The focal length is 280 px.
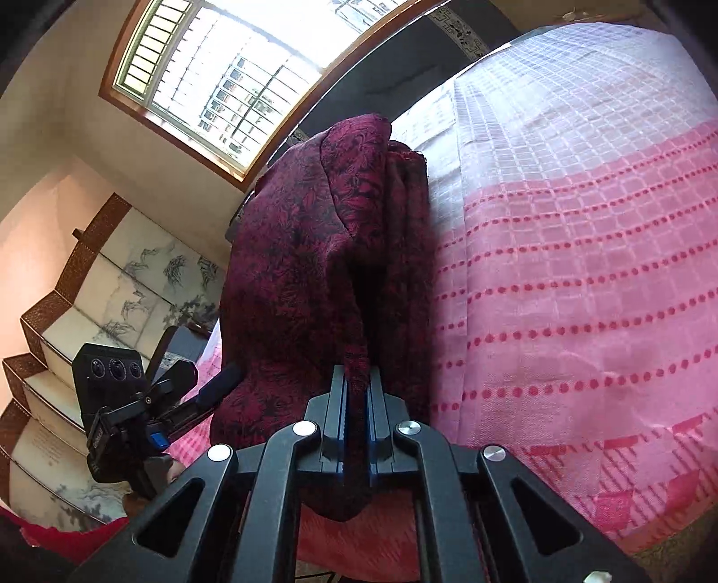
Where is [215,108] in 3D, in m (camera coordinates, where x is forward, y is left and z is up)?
(1.433, 1.026, 1.433)

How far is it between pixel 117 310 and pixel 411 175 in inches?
92.17

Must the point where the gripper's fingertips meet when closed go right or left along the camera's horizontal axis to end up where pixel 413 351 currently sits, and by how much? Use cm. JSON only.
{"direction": "right", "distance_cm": 2.5}

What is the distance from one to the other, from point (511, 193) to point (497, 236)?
0.116 ft

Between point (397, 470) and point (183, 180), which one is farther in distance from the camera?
point (183, 180)

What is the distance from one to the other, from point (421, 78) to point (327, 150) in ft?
3.665

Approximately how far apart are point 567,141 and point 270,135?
1988 millimetres

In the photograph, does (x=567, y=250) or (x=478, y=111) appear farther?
(x=478, y=111)

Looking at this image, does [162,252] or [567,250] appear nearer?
[567,250]

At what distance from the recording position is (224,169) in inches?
63.72

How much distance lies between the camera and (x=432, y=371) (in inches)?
5.01

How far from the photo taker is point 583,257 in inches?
3.35

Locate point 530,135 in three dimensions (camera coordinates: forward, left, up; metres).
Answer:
(0.147, -0.128, 0.127)

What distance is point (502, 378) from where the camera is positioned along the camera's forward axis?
84 mm

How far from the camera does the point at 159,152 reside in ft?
4.770

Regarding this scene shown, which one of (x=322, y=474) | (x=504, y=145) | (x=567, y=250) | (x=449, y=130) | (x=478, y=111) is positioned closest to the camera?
(x=322, y=474)

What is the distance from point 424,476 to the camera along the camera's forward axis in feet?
0.189

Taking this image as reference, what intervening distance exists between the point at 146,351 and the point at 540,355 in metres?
2.344

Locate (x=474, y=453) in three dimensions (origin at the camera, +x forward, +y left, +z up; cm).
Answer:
(6.8, -3.4, -4.3)

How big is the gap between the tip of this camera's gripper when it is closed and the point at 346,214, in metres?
0.084

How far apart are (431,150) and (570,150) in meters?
0.184

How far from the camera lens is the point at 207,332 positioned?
168.6cm

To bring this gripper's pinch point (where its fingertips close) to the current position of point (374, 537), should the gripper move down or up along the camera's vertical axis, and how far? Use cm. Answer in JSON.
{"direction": "down", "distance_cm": 6.3}

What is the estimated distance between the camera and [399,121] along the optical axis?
49.2cm

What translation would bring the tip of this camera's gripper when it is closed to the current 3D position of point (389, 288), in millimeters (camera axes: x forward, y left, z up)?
(1, -14, 45)

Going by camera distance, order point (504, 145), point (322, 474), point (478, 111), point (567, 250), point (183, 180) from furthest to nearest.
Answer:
point (183, 180)
point (478, 111)
point (504, 145)
point (567, 250)
point (322, 474)

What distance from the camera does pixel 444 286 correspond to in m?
0.151
